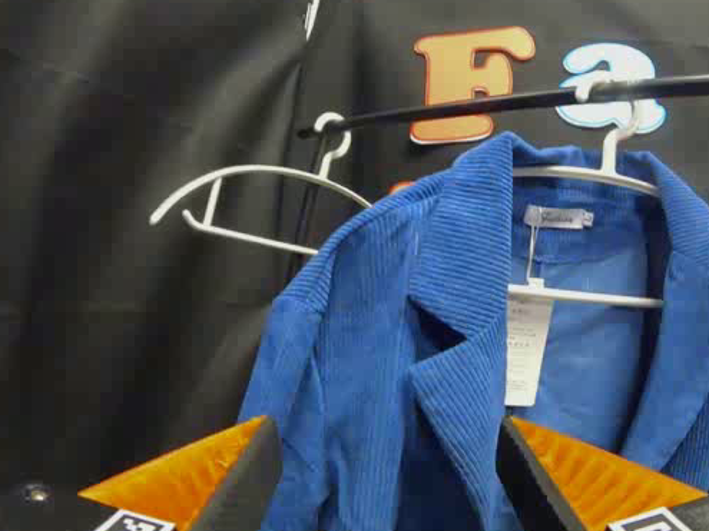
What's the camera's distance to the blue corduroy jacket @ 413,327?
268 millimetres

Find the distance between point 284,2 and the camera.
919 millimetres

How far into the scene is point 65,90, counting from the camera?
504 millimetres

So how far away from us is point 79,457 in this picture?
599 millimetres

